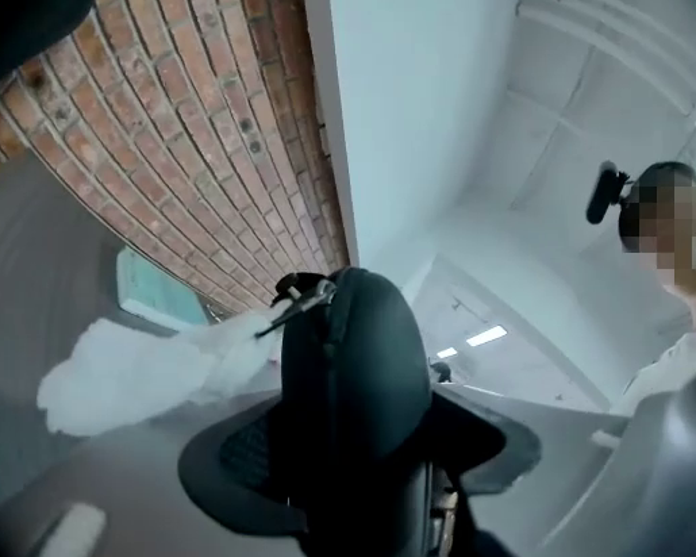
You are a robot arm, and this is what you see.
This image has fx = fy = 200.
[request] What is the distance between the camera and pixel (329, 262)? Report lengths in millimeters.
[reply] The camera is 1223mm from pixel (329, 262).
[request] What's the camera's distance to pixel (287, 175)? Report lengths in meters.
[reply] That's 0.664m.
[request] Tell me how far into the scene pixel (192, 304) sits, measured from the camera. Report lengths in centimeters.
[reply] That's 49.5cm.
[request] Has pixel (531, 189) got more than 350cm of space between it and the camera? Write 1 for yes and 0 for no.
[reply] 0
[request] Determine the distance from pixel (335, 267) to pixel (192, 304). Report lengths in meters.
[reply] ~0.892m
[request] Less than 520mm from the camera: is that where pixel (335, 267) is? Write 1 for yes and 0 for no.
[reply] 0
